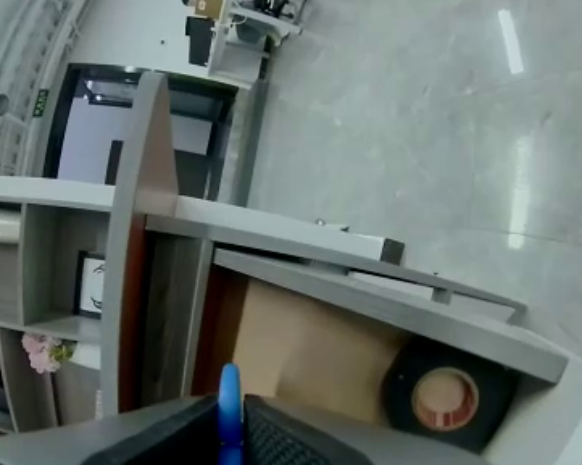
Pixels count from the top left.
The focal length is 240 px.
> What's the range from the camera to the spot at x=39, y=165? Answer in m.
~2.056 m.
> Is the blue handle at x=228, y=433 more than 0.03 m from where the picture was taken? Reply YES or NO.
YES.
> What's the distance from my viewpoint to the spot at x=326, y=267? Answer in m.
~0.208 m.
> Would you say the spot at x=94, y=113 lies more than 6 m from where the camera is? Reply YES or NO.
NO.
> What's the camera depth reading for the spot at x=242, y=121? Answer in m.
~2.982 m.
